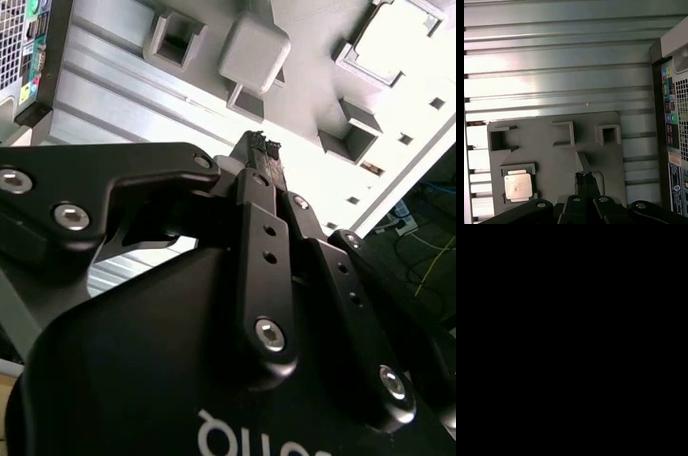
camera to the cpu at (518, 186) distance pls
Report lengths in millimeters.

337 mm.

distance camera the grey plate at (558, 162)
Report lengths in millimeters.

354 mm.

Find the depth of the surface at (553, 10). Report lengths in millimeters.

360 mm.

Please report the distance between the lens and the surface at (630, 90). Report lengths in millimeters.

366 mm.

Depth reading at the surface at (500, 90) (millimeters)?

357 mm.

